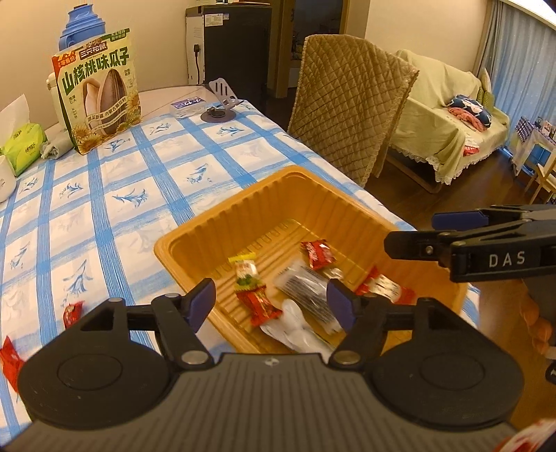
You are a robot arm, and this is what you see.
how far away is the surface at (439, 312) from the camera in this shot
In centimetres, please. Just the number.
7.3

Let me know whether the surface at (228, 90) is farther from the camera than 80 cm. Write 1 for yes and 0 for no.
0

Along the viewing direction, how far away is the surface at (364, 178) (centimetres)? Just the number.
85.3

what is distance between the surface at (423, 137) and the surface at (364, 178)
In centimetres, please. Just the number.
111.4

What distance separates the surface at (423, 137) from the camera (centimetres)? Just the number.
154.4

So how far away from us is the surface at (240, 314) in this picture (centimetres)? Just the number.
25.7

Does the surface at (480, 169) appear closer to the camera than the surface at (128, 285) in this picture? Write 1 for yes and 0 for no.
0

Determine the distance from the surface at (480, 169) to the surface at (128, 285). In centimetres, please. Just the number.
311.7

